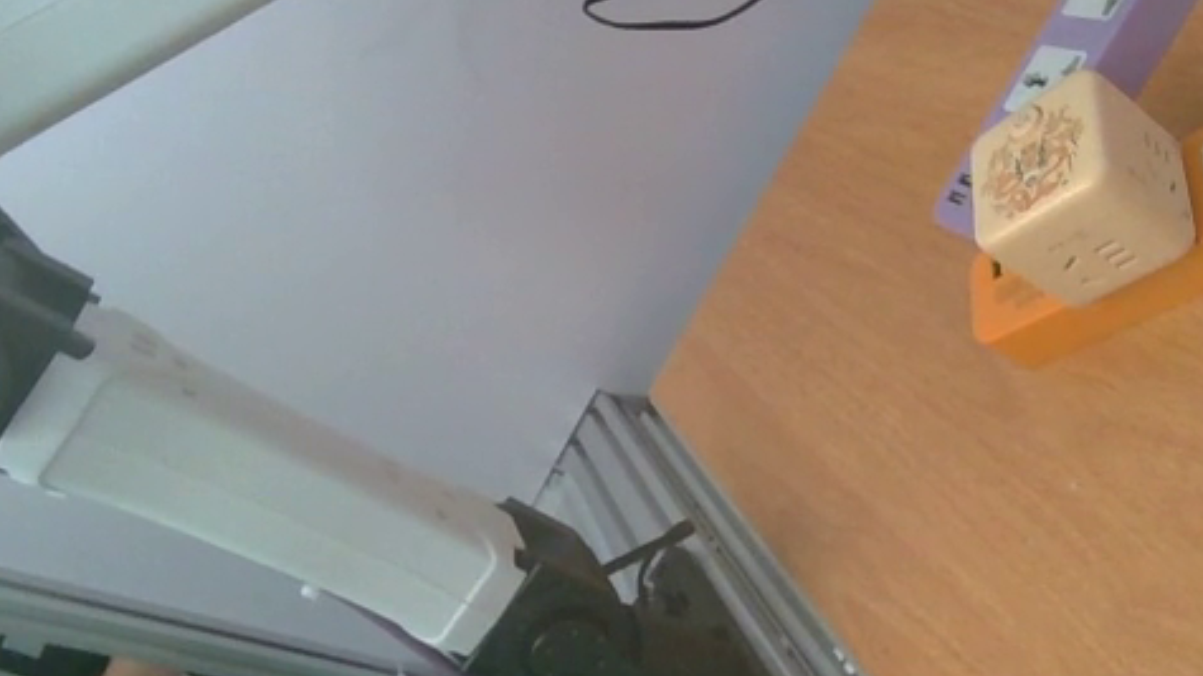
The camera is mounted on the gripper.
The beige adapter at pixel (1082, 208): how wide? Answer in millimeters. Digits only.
76
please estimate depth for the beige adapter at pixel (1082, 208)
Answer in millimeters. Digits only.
333
